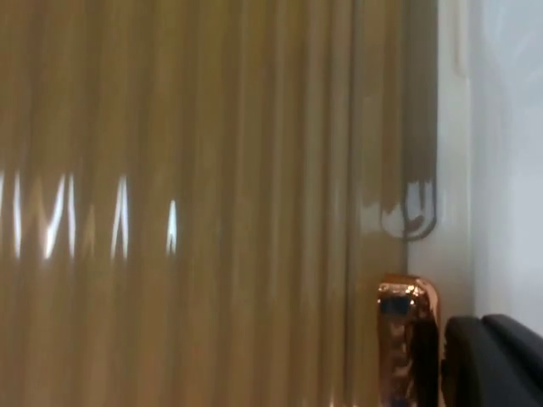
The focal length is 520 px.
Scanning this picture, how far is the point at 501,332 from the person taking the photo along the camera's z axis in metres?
0.108

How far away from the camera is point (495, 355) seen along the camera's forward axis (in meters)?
0.098

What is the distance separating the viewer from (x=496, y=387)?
0.087m

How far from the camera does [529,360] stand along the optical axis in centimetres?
9.8

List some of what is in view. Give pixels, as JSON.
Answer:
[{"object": "ribbed amber lid", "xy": [195, 203]}]

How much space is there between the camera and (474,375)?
9.3 cm
